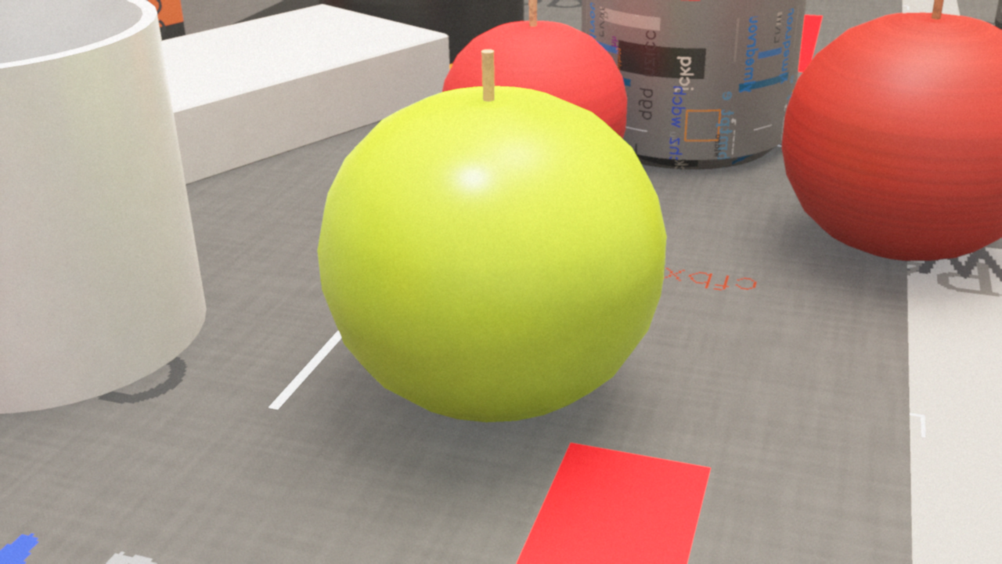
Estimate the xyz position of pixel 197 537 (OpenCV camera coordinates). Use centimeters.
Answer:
(-5.9, 5.0, 20.7)

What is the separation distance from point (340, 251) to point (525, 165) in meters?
0.04

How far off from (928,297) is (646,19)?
0.416ft

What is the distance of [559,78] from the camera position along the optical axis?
0.32m

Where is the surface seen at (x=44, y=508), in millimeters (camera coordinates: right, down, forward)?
(-93, 46, 216)

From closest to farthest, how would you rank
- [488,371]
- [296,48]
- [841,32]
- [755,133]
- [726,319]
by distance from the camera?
[488,371]
[726,319]
[755,133]
[296,48]
[841,32]

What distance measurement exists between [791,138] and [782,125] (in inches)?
3.13

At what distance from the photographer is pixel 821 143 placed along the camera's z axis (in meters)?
0.28

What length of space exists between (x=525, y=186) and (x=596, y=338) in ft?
0.11

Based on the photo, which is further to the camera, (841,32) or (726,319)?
(841,32)

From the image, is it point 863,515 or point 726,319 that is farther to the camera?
point 726,319

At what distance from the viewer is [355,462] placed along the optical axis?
22.7 centimetres

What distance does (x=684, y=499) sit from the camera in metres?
0.21

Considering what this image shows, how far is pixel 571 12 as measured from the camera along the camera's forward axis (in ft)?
1.89

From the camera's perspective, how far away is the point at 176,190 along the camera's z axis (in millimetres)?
260

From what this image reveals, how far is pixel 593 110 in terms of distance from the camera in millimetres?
320

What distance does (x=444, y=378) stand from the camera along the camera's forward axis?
0.21 m

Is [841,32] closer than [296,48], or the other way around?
[296,48]

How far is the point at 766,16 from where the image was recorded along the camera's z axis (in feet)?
1.13

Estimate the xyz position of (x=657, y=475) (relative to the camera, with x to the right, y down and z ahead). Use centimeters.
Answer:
(3.3, 4.0, 22.2)

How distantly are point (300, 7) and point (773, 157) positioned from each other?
12.61 inches

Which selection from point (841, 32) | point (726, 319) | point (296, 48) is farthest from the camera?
point (841, 32)

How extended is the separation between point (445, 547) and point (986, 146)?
168 millimetres
